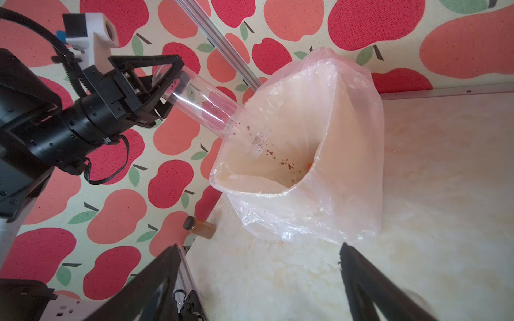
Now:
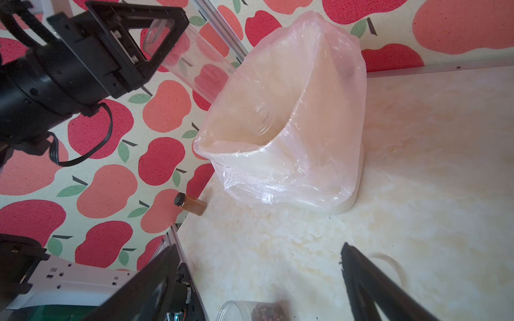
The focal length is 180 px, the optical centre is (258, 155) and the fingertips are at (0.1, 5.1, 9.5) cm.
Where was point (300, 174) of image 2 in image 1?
[324, 216]
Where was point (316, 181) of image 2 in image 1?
[340, 224]
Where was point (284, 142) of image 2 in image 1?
[308, 186]
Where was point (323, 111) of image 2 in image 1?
[345, 152]
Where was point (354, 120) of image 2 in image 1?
[374, 157]
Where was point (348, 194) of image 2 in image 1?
[373, 234]
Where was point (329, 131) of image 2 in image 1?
[350, 170]
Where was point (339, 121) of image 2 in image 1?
[359, 158]
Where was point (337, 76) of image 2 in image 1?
[354, 113]
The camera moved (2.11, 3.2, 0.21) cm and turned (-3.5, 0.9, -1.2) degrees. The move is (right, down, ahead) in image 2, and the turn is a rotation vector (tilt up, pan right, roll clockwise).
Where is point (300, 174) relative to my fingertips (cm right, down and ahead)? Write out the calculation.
Match in image 1: (324, 216)
Lens distortion: small, but non-square pixels can throw off triangulation
Estimated depth ~ 20.0 cm
Right of the camera = (x - centre x) * depth / focal length = (300 - 258) * 20.0 / 180 = 4.7 cm
Down from the camera = (y - centre y) * depth / focal length = (174 - 155) * 20.0 / 180 = 2.1 cm
From the fingertips = (right, down, depth) - fingertips = (4.7, 2.1, 20.0) - (0.1, 5.1, 9.5) = (4.6, -3.0, 10.5) cm
Between the fingers? no
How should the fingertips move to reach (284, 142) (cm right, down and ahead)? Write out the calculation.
Match in image 1: (308, 186)
Lens distortion: small, but non-square pixels can throw off triangulation
Estimated depth ~ 18.5 cm
Right of the camera = (x - centre x) * depth / focal length = (284 - 258) * 18.5 / 180 = 2.7 cm
Down from the camera = (y - centre y) * depth / focal length = (142 - 155) * 18.5 / 180 = -1.3 cm
From the fingertips = (right, down, depth) - fingertips = (2.7, -1.3, 18.5) - (0.1, 5.1, 9.5) = (2.6, -6.4, 9.0) cm
Between the fingers? no
